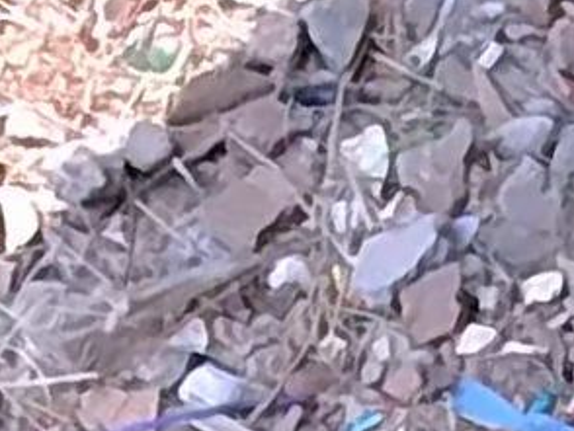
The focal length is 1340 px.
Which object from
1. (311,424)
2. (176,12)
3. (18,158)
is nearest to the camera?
(311,424)

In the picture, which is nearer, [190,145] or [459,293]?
[459,293]

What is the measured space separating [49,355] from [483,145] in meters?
0.447

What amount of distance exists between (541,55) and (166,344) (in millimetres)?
505

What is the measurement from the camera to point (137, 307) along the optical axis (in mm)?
1135

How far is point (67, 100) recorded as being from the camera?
1.346 m

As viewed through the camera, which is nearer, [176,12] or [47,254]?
[47,254]

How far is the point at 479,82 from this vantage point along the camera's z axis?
1.361 meters

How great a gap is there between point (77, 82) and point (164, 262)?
25.0 cm

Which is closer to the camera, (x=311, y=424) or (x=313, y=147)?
(x=311, y=424)

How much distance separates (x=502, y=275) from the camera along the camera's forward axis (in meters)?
1.201

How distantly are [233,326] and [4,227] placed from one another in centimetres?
23.6

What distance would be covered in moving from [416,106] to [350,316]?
0.936 ft

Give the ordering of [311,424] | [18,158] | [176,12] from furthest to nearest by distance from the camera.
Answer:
[176,12], [18,158], [311,424]

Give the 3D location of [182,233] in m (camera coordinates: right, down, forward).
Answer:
(-0.095, 0.016, 1.249)

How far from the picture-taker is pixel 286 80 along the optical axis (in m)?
1.381

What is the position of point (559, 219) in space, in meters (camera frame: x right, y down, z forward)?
(0.250, 0.003, 1.220)

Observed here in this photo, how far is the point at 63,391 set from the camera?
43.73 inches

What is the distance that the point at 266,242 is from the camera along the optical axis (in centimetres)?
122.5

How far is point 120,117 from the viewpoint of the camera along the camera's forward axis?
1337 mm

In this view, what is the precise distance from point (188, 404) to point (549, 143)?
1.439ft

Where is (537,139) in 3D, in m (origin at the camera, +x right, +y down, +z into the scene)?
(0.242, -0.074, 1.288)

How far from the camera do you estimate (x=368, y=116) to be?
1.339 m
